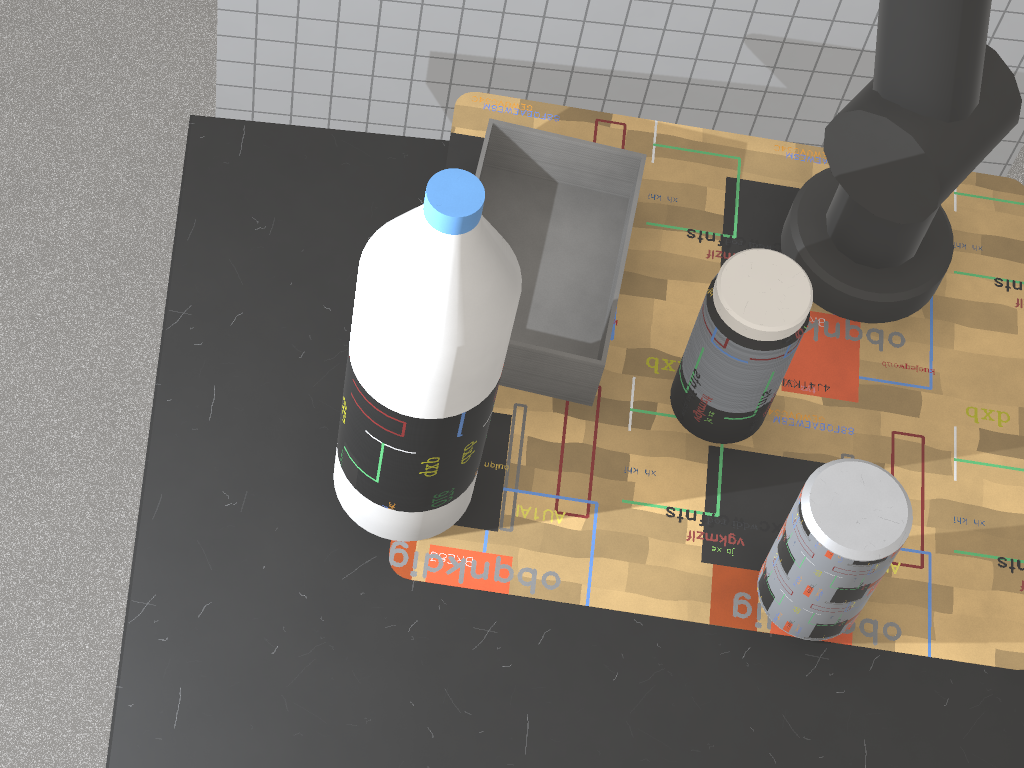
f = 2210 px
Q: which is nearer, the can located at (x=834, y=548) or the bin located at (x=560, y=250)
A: The can sits closer.
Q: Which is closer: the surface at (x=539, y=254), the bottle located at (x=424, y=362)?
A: Closer: the bottle located at (x=424, y=362)
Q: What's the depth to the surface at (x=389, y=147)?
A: It's about 1.51 m away.
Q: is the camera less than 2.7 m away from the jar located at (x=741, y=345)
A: yep
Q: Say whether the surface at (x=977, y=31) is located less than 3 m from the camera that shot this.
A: yep
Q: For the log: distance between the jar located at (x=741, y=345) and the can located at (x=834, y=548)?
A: Roughly 0.14 m.
